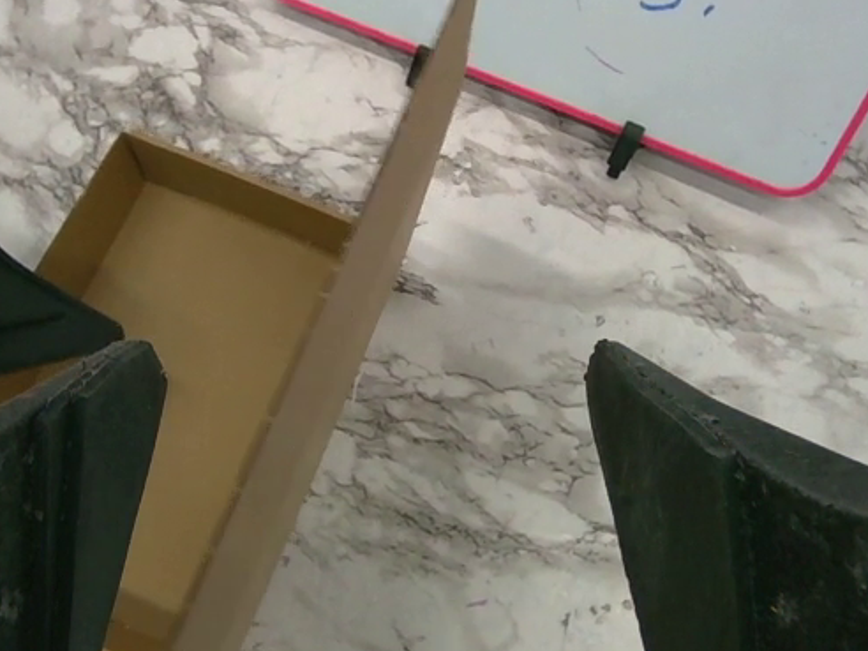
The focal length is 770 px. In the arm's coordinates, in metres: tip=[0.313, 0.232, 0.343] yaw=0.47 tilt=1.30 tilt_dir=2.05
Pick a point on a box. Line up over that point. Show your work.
Box: at (235, 276)
Where the gripper would land: (422, 525)
Offset right in the image ≈ -0.121 m
Offset up in the image ≈ 0.158 m
Image right, in the arm's axes = (cos(yaw), sin(yaw)) = (cos(0.47), sin(0.47)) = (0.892, 0.453)
Image up, in the arm's axes = (-sin(yaw), cos(yaw)) = (-0.453, 0.892)
Move = offset right × image right + offset up × image up = -0.121 × (0.892, 0.453) + 0.158 × (-0.453, 0.892) = (-0.180, 0.086) m
Goal = tip + move = (0.313, 0.232) + (-0.180, 0.086) = (0.133, 0.318) m
Length of the move = √((-0.180)² + 0.086²) = 0.199 m
Lined up to begin with (within 0.02 m)? 0.199 ≥ 0.02, so no
